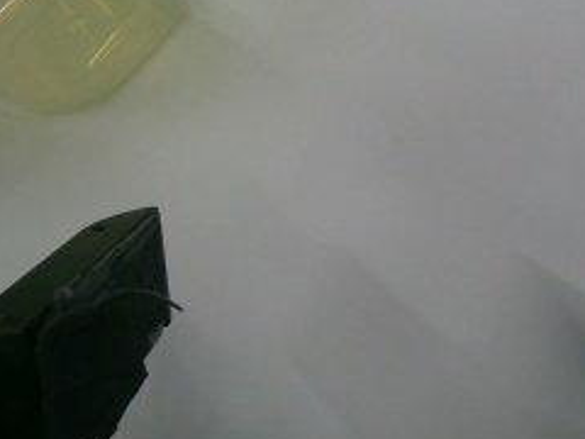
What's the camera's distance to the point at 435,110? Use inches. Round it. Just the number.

6

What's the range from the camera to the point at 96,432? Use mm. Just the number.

74

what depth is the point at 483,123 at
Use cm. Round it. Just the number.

14

